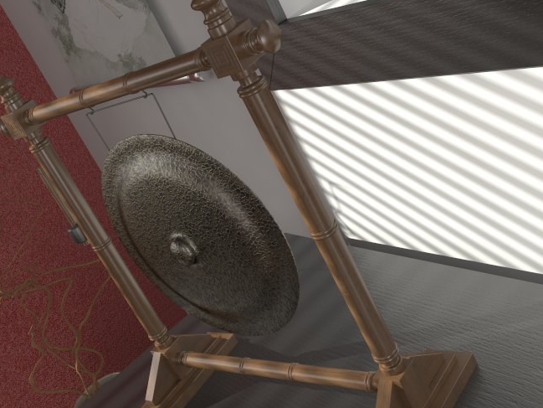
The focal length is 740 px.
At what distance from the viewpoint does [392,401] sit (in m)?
0.76

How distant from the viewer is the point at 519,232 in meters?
0.97

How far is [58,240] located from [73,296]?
0.57 feet

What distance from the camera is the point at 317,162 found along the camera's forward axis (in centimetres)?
124

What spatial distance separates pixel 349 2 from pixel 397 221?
14.3 inches

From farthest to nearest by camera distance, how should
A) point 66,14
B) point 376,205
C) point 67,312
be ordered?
point 67,312 → point 66,14 → point 376,205

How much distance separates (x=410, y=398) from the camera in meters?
0.77

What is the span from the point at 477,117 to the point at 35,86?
148 cm

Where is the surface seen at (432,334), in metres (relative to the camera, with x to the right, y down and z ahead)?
(0.20, 0.16, 0.91)

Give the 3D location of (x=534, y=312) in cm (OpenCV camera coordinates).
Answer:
(30, 12, 86)

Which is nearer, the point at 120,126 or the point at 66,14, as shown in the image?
the point at 66,14

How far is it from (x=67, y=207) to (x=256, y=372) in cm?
32

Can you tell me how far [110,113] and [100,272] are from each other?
1.91ft

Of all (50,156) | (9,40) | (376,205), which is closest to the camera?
(50,156)

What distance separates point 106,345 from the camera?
224 centimetres

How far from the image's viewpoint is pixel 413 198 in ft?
3.61

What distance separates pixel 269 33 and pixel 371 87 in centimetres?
44

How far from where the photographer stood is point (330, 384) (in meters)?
0.84

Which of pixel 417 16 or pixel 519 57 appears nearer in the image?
pixel 519 57

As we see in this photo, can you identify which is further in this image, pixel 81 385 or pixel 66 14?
pixel 81 385

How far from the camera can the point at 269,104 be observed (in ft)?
2.14

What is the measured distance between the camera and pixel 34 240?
209 centimetres

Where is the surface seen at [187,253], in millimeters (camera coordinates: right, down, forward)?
(-93, 55, 816)
